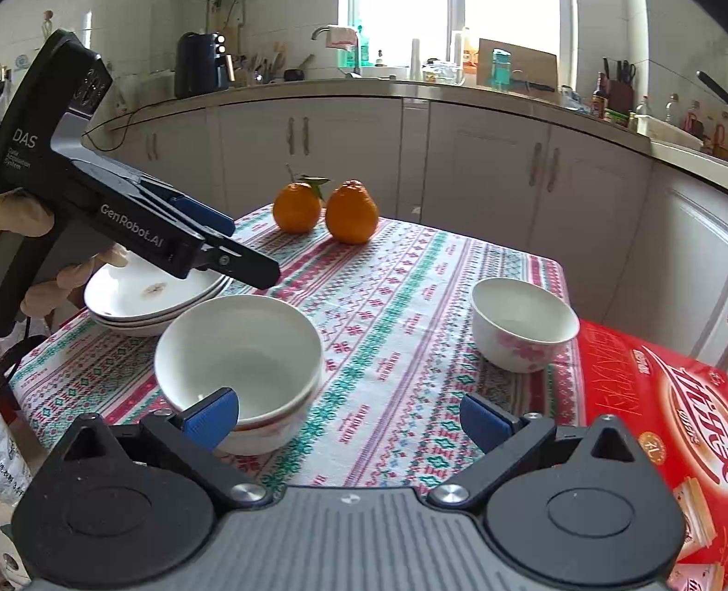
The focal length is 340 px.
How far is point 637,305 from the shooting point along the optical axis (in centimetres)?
84.7

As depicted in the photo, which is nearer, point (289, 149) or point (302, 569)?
point (302, 569)

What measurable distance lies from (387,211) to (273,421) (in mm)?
1075

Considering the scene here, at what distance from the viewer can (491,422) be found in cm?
10.6

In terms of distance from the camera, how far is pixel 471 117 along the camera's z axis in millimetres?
921

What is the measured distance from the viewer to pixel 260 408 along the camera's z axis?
8.95 inches

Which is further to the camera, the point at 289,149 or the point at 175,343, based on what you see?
the point at 289,149

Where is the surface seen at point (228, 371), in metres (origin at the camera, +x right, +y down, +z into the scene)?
(-0.102, 0.057, 0.243)

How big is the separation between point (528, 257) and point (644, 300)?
0.67 m

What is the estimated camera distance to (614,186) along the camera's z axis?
0.84 m

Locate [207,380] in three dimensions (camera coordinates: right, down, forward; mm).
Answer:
(-115, 62, 229)

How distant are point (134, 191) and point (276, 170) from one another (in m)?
1.22

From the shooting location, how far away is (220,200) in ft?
4.55

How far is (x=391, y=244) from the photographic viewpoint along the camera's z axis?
1.718 feet

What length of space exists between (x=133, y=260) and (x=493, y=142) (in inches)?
39.09

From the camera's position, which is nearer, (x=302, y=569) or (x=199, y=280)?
(x=302, y=569)

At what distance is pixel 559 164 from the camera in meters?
0.89

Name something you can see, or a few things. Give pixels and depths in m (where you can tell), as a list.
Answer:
- matt woven tablecloth (408,329): 0.345 m
- red box (649,394)
